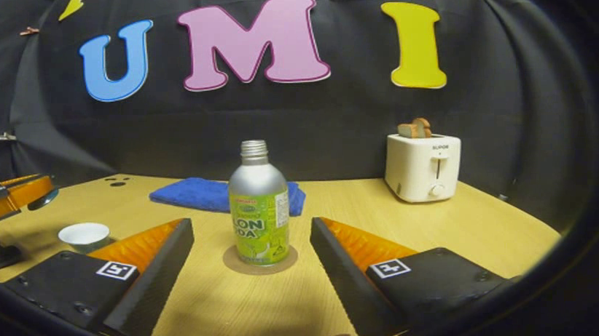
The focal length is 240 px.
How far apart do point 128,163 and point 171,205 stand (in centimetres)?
36.4

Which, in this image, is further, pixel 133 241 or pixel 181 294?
pixel 181 294

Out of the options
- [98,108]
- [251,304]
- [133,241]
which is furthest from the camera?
[98,108]

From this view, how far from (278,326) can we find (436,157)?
14.49 inches

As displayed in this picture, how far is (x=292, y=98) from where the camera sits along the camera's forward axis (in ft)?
1.840

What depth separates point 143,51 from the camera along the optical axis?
51.5cm

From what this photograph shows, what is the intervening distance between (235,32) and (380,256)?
0.618 m

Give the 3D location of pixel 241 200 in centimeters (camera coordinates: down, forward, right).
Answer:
(3.7, 23.5, -5.7)

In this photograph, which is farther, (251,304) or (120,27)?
(120,27)

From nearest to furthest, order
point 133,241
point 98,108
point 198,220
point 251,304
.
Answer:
point 133,241 → point 251,304 → point 198,220 → point 98,108

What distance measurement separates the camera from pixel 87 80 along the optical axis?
49.6 centimetres

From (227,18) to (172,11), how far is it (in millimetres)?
189

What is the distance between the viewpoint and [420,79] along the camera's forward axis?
516 millimetres

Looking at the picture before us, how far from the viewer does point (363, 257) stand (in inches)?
4.09

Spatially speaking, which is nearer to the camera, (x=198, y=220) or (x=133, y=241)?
(x=133, y=241)

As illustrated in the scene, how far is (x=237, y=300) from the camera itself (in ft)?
0.651

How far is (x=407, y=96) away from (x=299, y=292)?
21.29 inches

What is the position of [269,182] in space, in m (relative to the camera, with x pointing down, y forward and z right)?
(0.017, 0.237, -0.029)

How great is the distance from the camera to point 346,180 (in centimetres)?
63.3

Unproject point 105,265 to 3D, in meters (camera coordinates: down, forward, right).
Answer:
(0.046, 0.062, -0.071)

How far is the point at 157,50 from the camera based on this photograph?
0.519 m

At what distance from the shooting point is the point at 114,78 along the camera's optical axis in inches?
21.14

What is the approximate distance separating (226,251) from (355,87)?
19.05 inches
